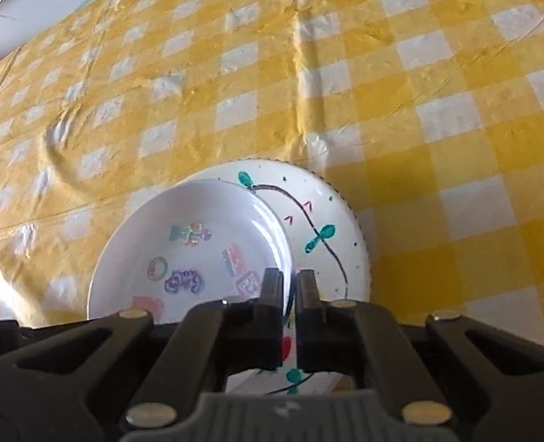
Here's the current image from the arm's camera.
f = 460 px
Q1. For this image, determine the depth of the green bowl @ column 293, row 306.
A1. Green bowl not visible

